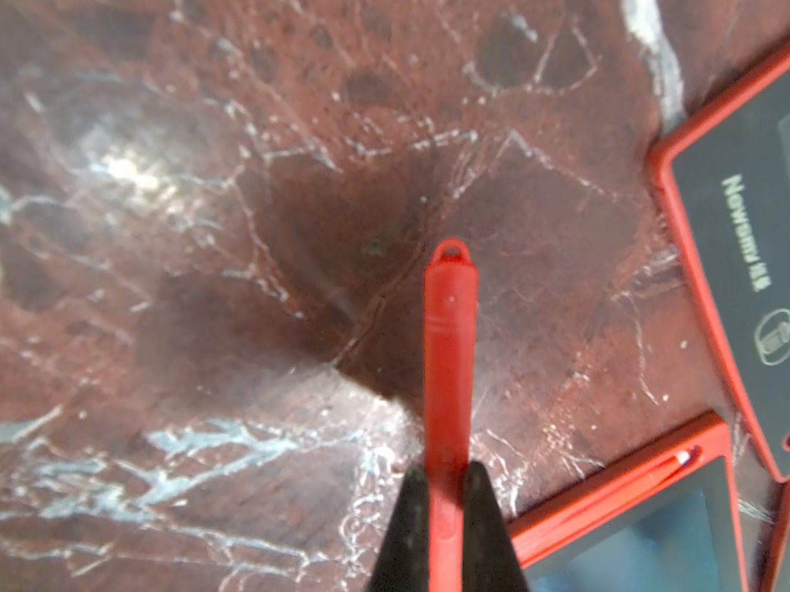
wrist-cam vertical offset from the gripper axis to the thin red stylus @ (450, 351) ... 1.4 in up
